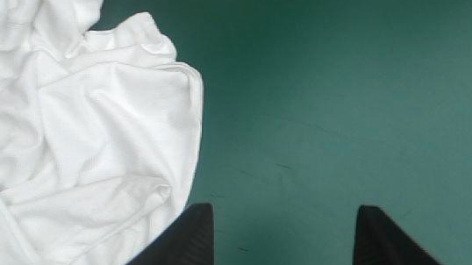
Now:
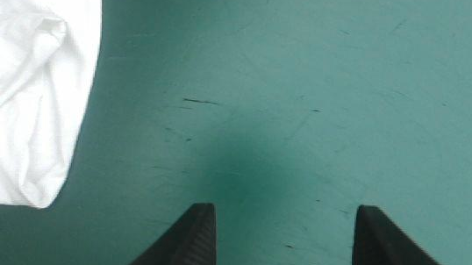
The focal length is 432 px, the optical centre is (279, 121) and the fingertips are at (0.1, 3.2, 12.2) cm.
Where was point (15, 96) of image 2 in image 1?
[122, 230]
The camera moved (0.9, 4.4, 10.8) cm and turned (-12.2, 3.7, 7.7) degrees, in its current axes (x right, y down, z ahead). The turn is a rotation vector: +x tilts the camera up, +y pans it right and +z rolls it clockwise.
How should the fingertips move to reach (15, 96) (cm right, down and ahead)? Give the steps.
Match in image 1: (122, 230)
Lens distortion: small
Corrected for the turn = (122, 230) rotated by (12.2, -3.7, -7.7) degrees = (106, 159)
Parallax in x = 106 - 15 = 91 px
Pixels from centre = 106 - 279 = -173 px
Depth = (focal length * move right - pixels from centre * move ahead) / parallax = (432 * 0.9 - (-173) * 10.8) / 91 = (388.8 - (-1868.4)) / 91 = 2257.2 / 91 = 24.8 cm
Right of the camera ~ -15.0 cm
Down from the camera ~ -1.5 cm
From the fingertips = (right, down, depth) - fingertips = (-15.0, -1.5, 24.8) - (0.1, 3.2, 12.2) = (-15.1, -4.7, 12.6) cm
Is that point where the fingertips would close? no
